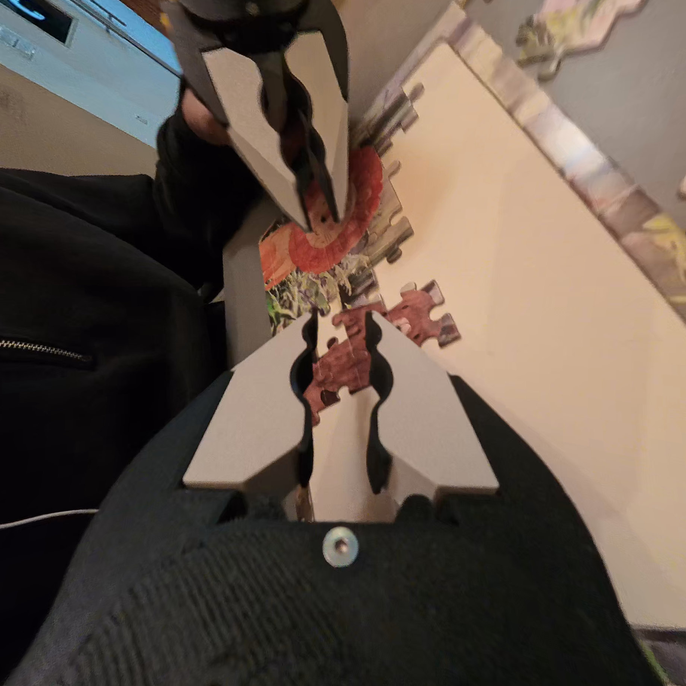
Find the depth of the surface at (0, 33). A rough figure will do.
Roughly 251cm.

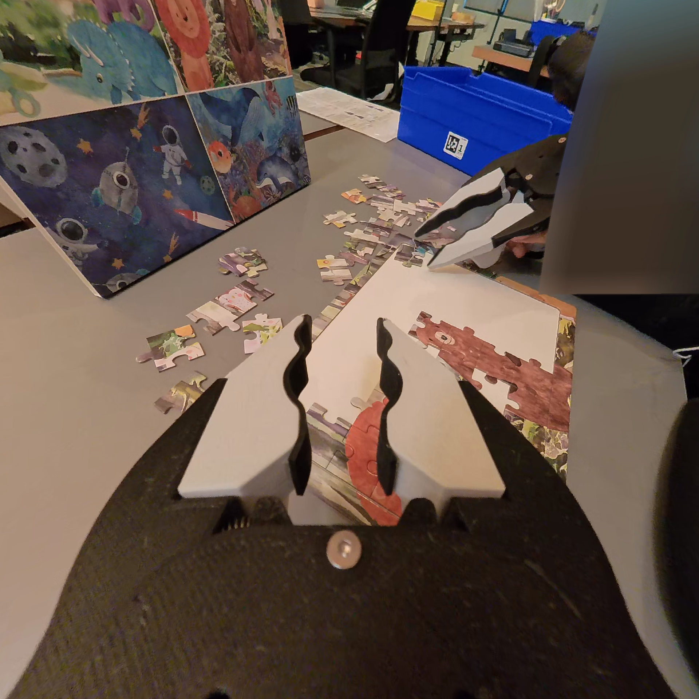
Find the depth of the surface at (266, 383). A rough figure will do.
Roughly 9cm.

